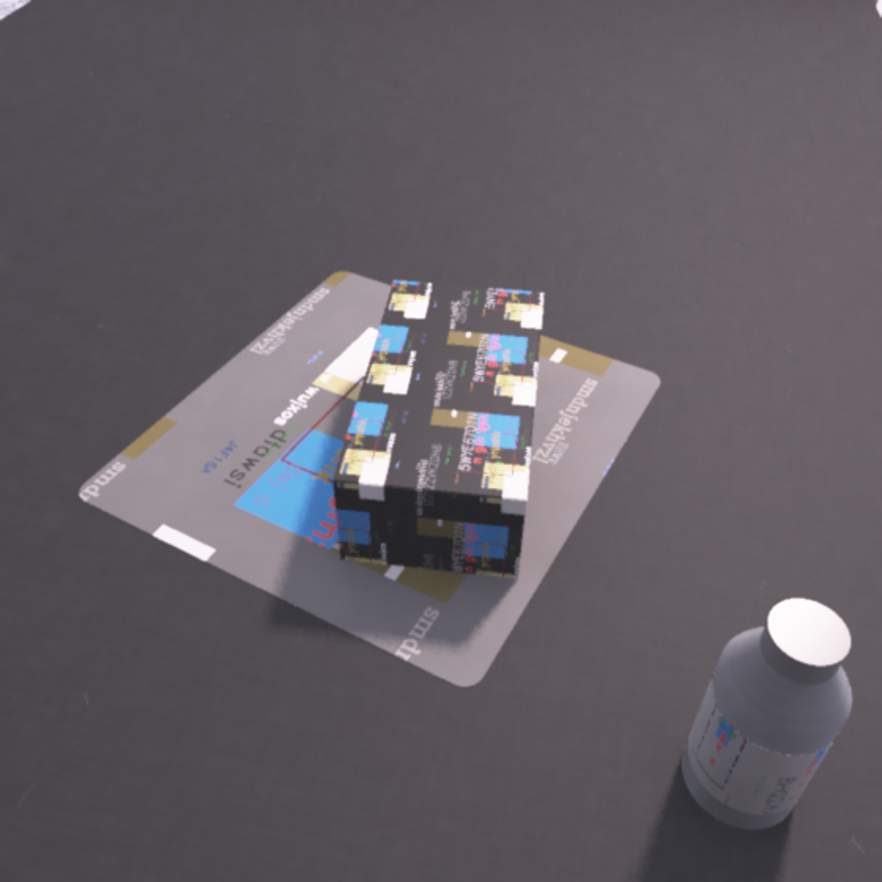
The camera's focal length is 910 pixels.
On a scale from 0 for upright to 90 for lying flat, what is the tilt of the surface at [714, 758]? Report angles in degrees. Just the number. 0
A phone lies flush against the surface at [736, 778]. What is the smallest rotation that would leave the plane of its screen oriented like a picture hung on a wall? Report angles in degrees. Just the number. 0
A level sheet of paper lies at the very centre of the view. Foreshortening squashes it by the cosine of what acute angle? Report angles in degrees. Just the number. 47
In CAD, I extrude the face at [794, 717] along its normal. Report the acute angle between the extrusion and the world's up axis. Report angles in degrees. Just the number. 60
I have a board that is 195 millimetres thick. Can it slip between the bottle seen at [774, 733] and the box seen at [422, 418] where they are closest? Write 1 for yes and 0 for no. 0
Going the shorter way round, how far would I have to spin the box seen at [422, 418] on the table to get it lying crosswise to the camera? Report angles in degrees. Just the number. 83
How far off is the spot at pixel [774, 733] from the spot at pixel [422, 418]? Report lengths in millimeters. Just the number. 241
